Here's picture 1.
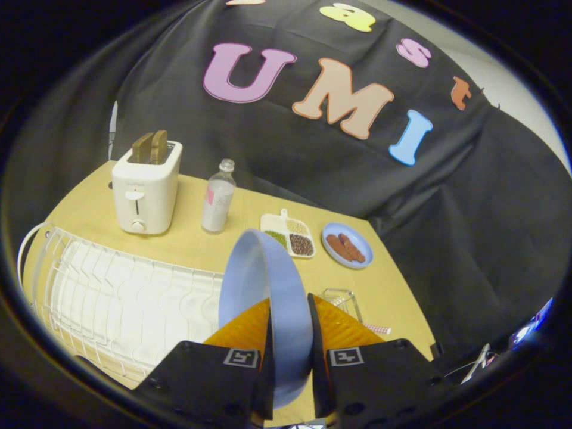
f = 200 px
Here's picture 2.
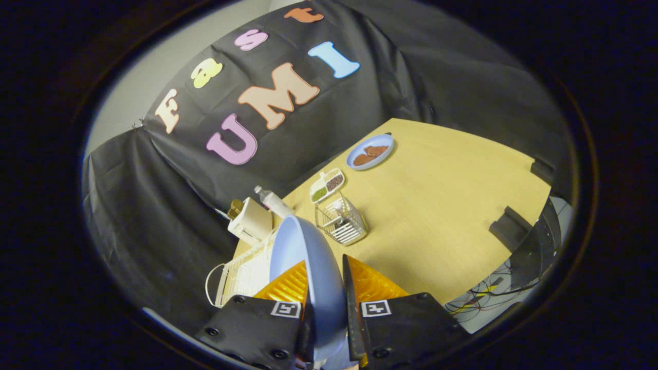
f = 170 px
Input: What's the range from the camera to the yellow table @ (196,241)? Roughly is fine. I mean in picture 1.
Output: 42 cm
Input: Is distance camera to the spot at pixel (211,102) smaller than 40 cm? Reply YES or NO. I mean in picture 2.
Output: NO
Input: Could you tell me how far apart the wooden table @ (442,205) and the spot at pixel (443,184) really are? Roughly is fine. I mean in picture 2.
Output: 7 cm
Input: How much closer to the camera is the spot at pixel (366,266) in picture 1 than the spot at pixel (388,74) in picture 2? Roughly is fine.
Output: 11 cm
